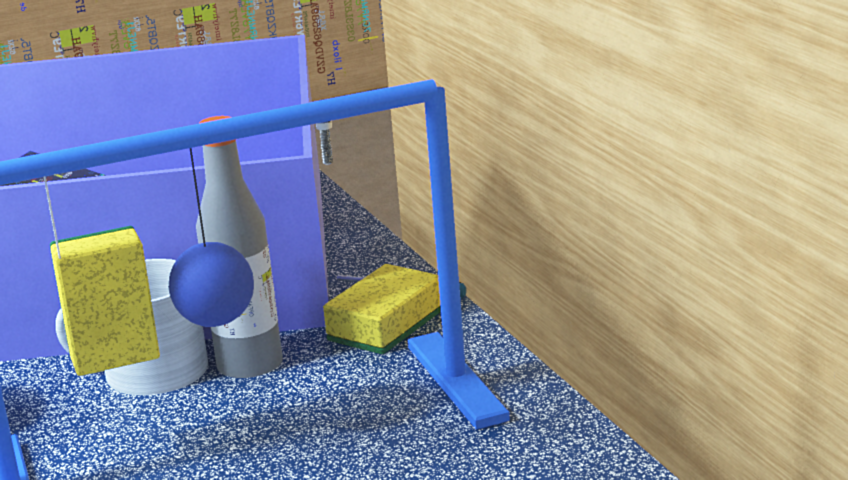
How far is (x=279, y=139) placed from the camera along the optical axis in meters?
1.79

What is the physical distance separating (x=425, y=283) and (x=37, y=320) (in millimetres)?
360

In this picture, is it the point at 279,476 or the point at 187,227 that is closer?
the point at 279,476

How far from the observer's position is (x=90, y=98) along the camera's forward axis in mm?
1749

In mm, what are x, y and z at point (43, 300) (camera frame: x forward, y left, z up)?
(1416, 349, -56)

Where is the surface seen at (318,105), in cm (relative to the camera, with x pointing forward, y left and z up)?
(118.8, 8.1, 10.4)

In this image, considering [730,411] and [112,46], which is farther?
[112,46]

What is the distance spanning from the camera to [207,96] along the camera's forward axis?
176.0 centimetres

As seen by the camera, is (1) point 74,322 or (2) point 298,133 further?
(2) point 298,133

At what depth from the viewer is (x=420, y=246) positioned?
7.685 feet

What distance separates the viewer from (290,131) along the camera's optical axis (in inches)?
70.29

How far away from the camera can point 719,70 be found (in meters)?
1.47

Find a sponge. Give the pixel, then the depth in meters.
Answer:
[105, 300], 1.186 meters

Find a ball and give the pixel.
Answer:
(211,284)

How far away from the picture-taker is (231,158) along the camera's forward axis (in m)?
1.31

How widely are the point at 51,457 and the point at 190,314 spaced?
0.626 ft

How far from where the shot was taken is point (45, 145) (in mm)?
1766

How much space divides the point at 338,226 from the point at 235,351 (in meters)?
0.34

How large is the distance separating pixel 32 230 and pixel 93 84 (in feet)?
1.29
